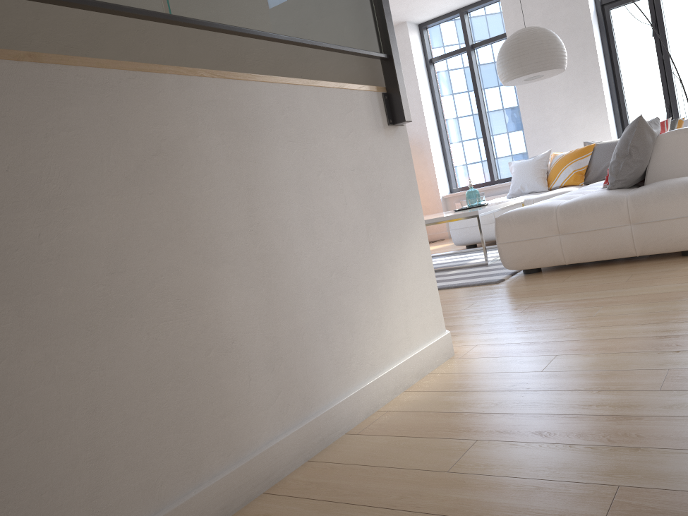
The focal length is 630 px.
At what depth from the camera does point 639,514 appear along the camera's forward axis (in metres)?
1.11

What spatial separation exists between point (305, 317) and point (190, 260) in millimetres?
431

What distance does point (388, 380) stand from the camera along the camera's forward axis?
6.73 feet

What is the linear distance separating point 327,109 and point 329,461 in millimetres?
1059

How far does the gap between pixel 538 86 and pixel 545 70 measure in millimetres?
2521

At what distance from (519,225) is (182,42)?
248 centimetres

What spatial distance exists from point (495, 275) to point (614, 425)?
2.77 meters

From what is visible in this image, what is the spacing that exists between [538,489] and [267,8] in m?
1.41

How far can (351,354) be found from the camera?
1.93 m

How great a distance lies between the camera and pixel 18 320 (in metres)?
1.13

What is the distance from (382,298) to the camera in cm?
211

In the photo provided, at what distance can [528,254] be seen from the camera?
156 inches

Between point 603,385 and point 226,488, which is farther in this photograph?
point 603,385

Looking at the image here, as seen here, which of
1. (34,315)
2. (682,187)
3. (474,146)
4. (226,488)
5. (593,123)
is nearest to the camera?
(34,315)

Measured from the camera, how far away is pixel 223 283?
5.04 ft

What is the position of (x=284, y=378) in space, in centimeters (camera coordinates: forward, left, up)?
(167, 16, -32)

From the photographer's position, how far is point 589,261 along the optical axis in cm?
380

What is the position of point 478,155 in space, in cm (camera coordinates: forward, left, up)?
(869, -188, 142)

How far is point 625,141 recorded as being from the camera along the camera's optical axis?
3.86 metres

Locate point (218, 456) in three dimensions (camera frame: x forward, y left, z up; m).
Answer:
(1.46, 0.29, -0.46)

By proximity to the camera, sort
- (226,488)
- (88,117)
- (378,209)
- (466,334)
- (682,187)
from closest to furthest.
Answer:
(88,117)
(226,488)
(378,209)
(466,334)
(682,187)

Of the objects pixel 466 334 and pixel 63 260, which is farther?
pixel 466 334

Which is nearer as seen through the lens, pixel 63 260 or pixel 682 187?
pixel 63 260
